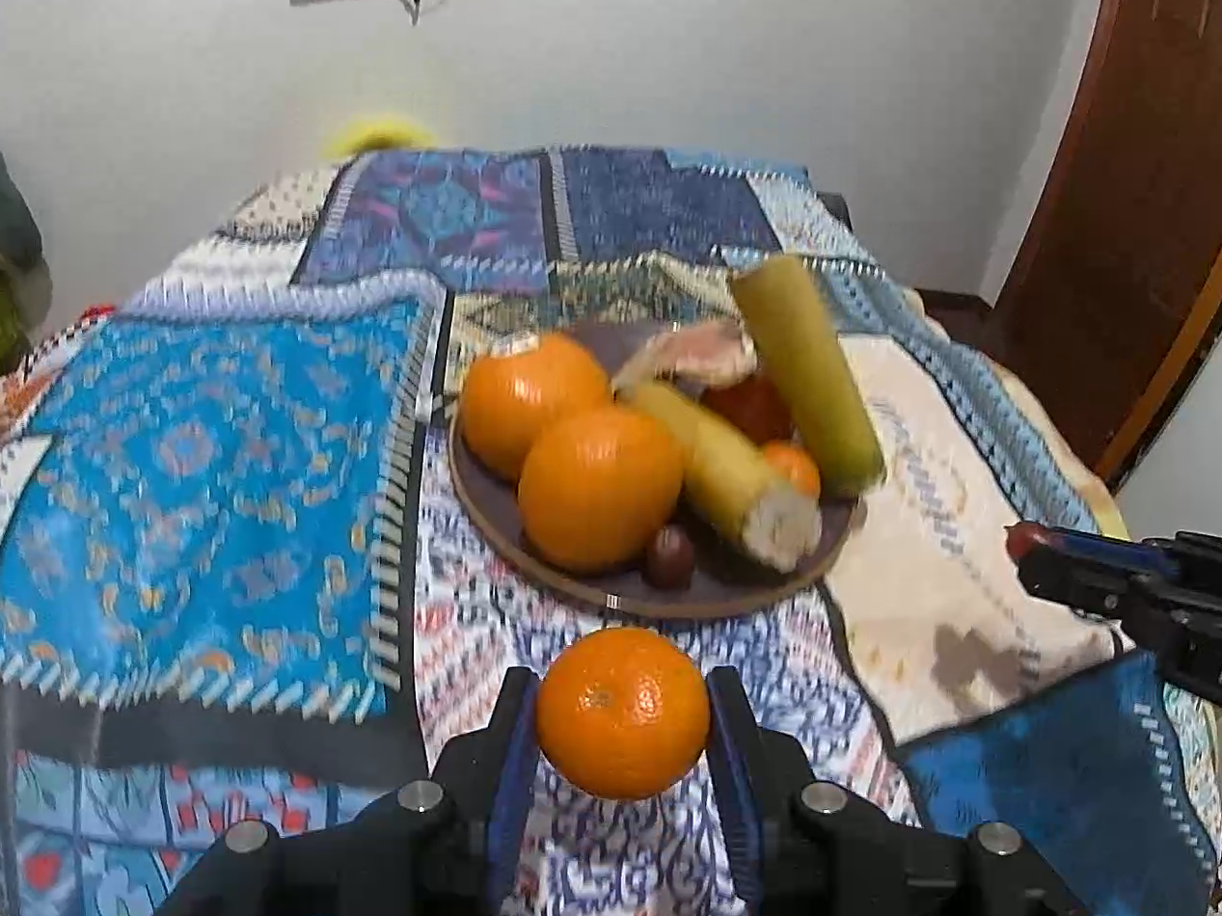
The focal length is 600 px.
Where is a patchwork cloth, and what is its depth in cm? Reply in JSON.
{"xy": [214, 593], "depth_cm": 19.7}
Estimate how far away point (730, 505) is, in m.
0.214
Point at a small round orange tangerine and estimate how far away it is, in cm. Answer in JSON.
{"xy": [621, 714], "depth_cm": 10.0}
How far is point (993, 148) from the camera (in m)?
1.391
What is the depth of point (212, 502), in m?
0.221
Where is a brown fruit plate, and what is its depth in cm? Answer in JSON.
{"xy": [728, 584], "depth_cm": 23.6}
